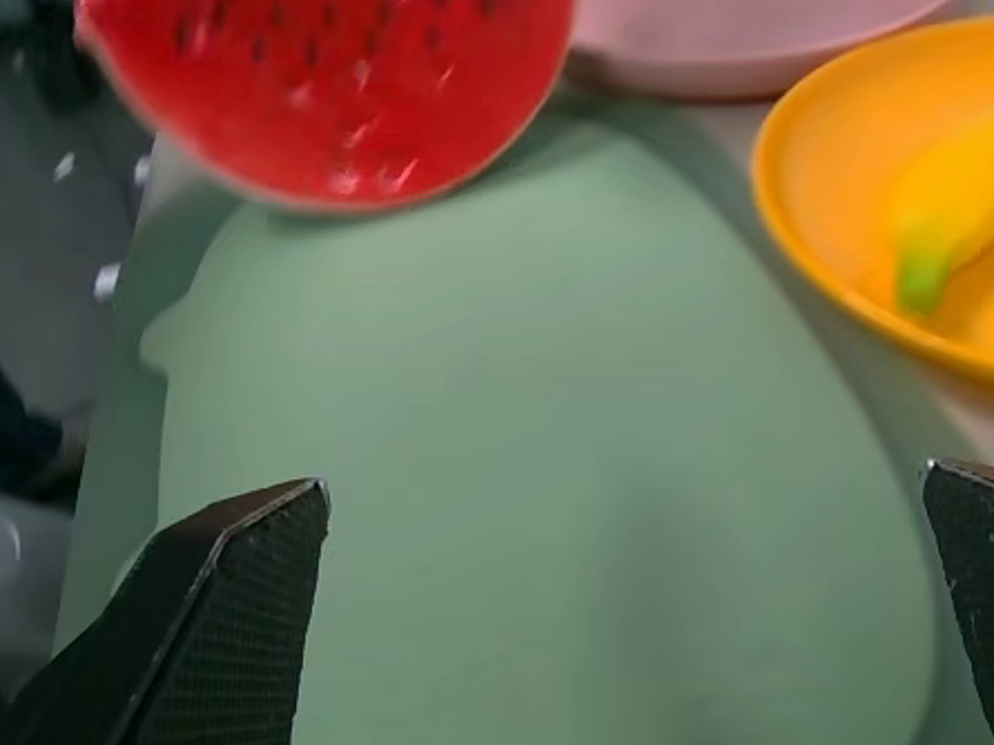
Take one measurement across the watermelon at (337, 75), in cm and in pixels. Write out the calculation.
Real span ≈ 14.1 cm
Edge pixels: (129, 106), (568, 41)
Span in pixels = √((568 − 129)² + (106 − 41)²) = 444 px
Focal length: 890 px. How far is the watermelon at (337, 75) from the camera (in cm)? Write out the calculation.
Depth = focal length × real span / span in pixels = 890 × 14.1 / 444 = 28.3 cm
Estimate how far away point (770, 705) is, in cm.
16.9
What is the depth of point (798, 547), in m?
0.192
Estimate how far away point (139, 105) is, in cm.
26.9
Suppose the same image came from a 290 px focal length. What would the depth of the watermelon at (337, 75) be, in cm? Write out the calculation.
Depth = focal length × real span / span in pixels = 290 × 14.1 / 444 = 9.2 cm
